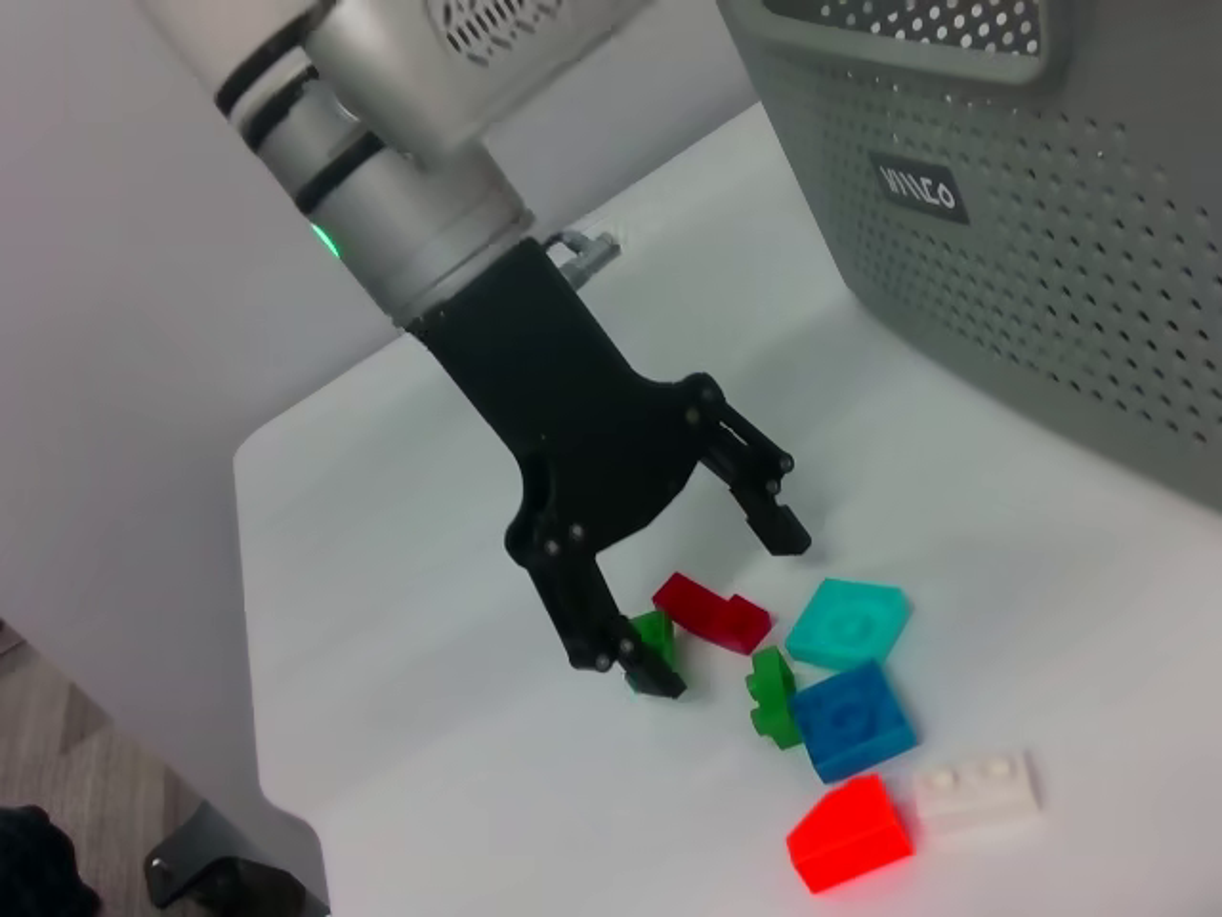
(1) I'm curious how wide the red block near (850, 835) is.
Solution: Approximately 3.2 centimeters
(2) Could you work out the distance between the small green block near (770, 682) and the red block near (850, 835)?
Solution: Approximately 6.8 centimeters
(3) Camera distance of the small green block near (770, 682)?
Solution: Approximately 38.3 centimeters
